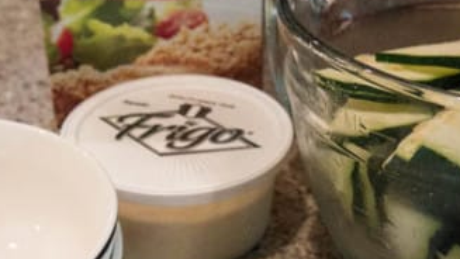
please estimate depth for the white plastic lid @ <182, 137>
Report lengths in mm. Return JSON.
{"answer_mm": 658}
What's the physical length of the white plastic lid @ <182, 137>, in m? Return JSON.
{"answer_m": 0.114}
